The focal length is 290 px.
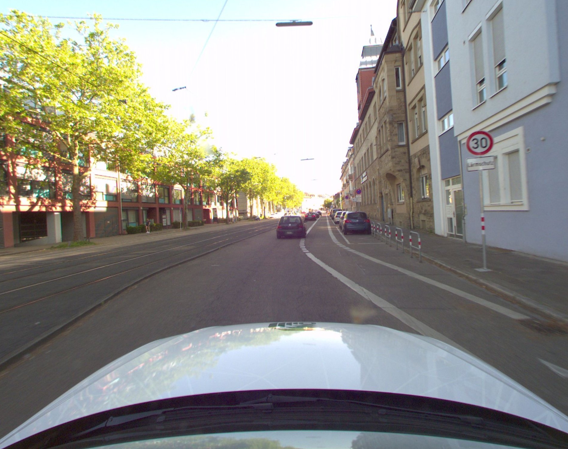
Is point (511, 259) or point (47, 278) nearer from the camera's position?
point (511, 259)

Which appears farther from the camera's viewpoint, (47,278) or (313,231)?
(313,231)

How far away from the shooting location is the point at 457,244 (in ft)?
35.2

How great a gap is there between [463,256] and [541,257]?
170cm

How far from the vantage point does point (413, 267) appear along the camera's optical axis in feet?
25.0

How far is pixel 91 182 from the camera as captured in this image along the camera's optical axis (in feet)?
96.1

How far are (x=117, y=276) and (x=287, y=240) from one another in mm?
9388

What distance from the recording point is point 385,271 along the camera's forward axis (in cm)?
733

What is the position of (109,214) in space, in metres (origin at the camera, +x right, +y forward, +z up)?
(-18.77, 31.83, 1.09)

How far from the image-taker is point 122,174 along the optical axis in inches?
1334

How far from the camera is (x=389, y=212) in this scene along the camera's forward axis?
24.1m

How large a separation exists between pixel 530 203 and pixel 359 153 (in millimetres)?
38213

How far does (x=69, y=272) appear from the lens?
27.8 ft

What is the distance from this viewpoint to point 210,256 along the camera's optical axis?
34.8ft

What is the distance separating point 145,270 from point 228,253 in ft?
12.5

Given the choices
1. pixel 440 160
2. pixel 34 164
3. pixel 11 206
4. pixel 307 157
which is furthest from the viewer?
pixel 307 157

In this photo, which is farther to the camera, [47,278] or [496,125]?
[496,125]

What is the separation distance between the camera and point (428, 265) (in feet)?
25.7

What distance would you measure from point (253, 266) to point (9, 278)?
6778mm

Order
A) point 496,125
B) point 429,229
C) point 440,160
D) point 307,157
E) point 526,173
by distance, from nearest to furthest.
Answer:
point 526,173 → point 496,125 → point 440,160 → point 429,229 → point 307,157

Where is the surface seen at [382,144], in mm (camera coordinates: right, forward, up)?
(7328, 21320, 5851)

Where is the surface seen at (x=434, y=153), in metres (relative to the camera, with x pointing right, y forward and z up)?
(7.42, 14.10, 3.46)

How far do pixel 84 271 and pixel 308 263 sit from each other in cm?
650
